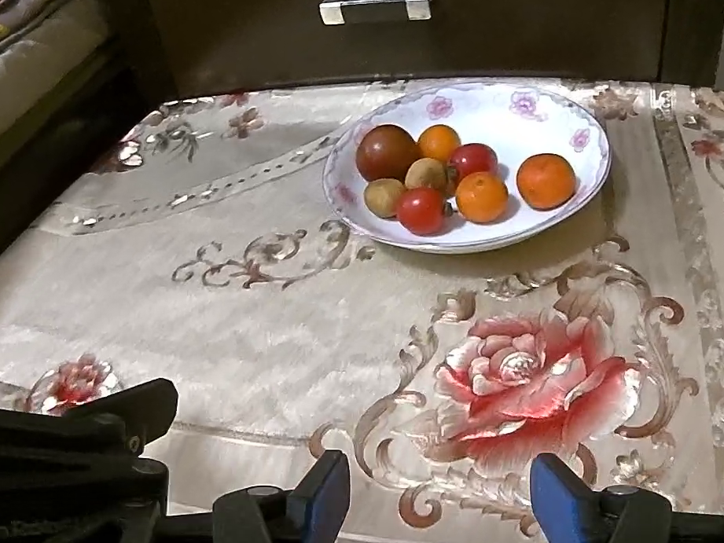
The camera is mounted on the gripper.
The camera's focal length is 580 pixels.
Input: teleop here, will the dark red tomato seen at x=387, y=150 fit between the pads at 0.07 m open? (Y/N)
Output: Y
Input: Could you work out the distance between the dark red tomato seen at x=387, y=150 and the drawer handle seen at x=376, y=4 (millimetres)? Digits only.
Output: 147
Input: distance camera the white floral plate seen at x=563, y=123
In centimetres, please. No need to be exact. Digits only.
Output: 37
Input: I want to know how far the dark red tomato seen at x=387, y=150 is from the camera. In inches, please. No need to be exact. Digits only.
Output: 14
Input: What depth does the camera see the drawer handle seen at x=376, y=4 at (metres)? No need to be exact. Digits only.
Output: 0.40
